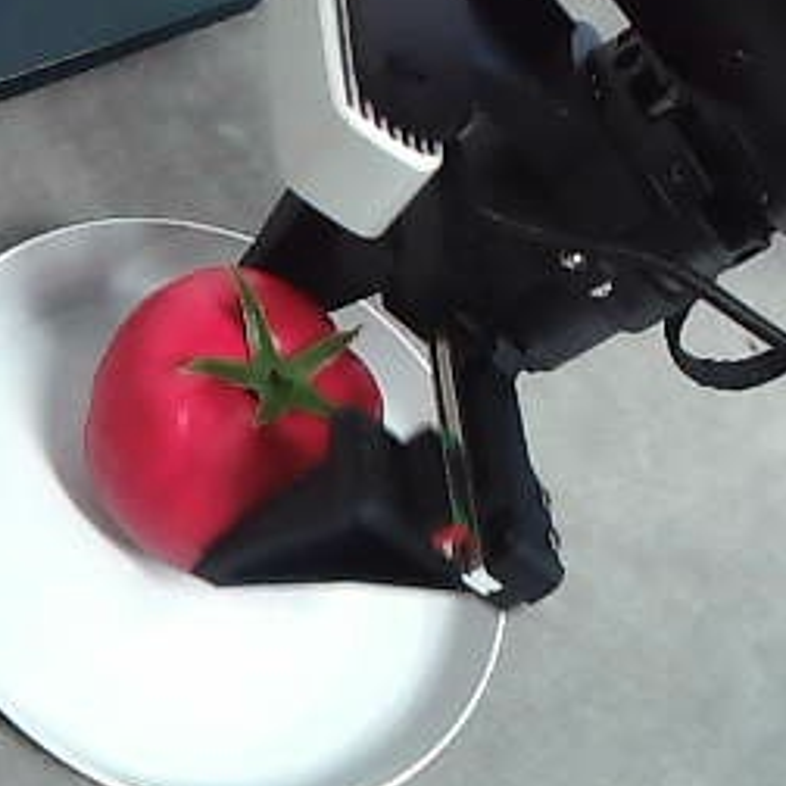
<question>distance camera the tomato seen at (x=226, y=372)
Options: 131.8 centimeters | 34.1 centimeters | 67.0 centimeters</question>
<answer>34.1 centimeters</answer>
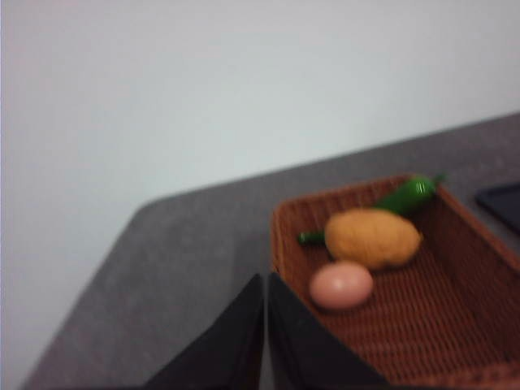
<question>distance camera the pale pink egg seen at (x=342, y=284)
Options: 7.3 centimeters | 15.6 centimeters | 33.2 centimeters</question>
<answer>33.2 centimeters</answer>
